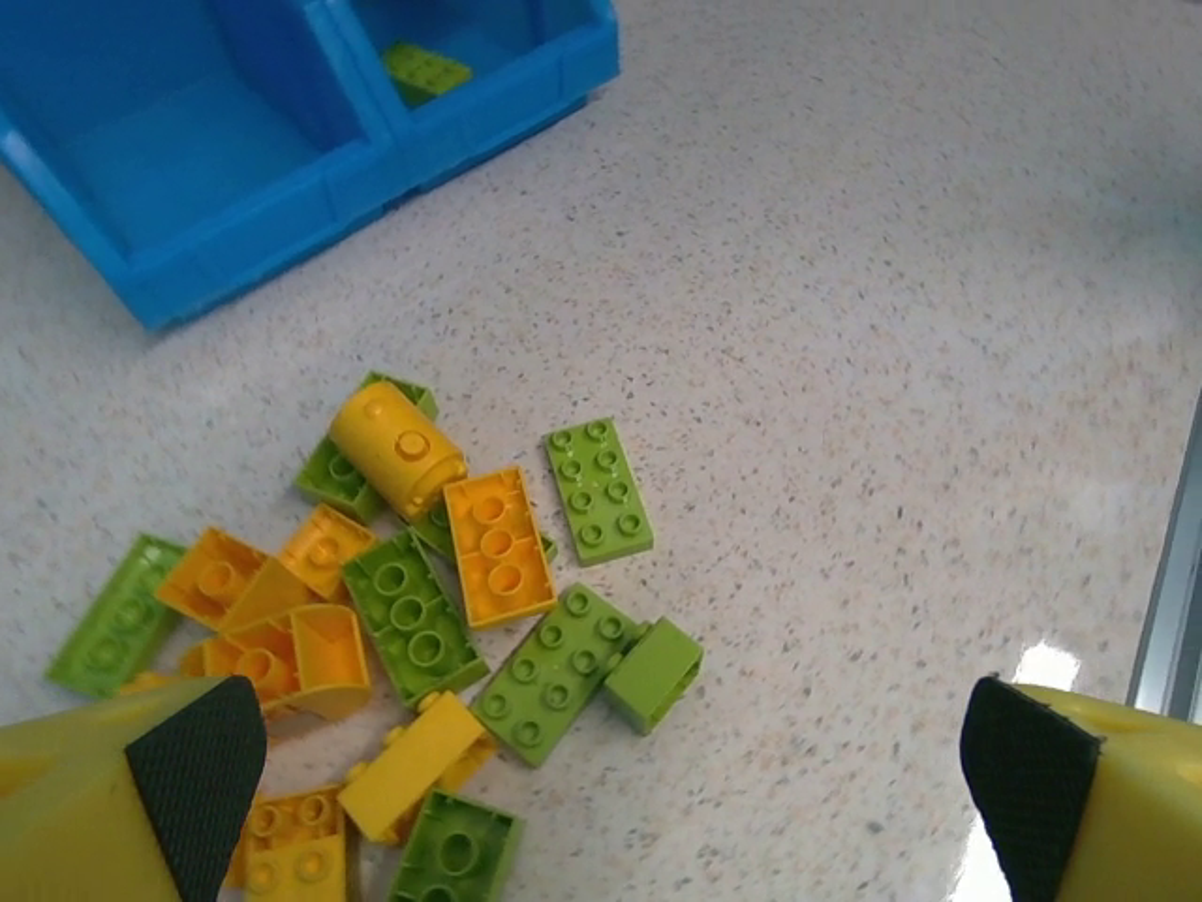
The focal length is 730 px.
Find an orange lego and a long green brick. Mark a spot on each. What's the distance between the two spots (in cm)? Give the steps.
Orange lego: pixel (494, 530), depth ≈ 27.7 cm
Long green brick: pixel (416, 628), depth ≈ 27.2 cm
Offset in the image plane ≈ 4.6 cm
Depth offset = 27.7 - 27.2 = 0.5 cm
Distance = √(offset in the image plane² + depth offset²) = √(4.6² + 0.5²) = 4.6 cm
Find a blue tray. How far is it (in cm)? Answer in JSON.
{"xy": [201, 141], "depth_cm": 46.3}
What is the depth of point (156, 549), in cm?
30.7
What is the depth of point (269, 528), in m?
0.320
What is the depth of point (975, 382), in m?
0.343
